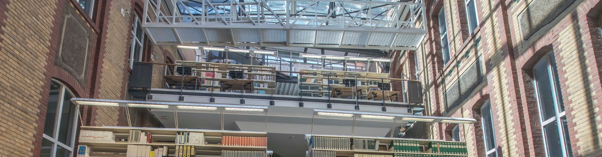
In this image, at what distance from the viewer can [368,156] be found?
8.73m

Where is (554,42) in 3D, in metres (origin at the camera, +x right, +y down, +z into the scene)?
(3.79, -0.54, 7.36)

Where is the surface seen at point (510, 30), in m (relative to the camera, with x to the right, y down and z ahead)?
(3.71, -0.86, 8.74)

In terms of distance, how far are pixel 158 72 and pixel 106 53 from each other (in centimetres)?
381

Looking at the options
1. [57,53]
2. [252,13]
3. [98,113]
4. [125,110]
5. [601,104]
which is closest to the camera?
[601,104]

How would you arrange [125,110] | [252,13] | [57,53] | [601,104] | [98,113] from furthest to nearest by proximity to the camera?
[252,13], [125,110], [98,113], [57,53], [601,104]

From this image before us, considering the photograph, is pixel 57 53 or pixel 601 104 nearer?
pixel 601 104

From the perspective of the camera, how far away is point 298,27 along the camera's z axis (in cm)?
1201

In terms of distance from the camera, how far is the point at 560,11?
7.18 meters

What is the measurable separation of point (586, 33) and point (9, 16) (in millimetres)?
7713

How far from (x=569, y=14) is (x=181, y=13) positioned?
1258cm

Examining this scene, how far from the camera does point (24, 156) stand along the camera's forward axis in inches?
277

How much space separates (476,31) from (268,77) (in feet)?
23.2

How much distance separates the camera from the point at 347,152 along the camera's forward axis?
891 cm

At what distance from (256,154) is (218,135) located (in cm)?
76

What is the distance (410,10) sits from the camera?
41.0 feet

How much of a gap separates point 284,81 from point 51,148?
25.8ft

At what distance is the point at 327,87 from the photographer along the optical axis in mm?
15191

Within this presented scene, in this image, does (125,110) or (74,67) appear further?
(125,110)

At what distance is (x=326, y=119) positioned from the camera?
13084 millimetres

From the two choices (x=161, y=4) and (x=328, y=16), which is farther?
(x=161, y=4)

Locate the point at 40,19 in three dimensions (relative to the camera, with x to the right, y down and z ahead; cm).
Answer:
(-392, -89, 747)

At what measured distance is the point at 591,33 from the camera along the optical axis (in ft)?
21.3
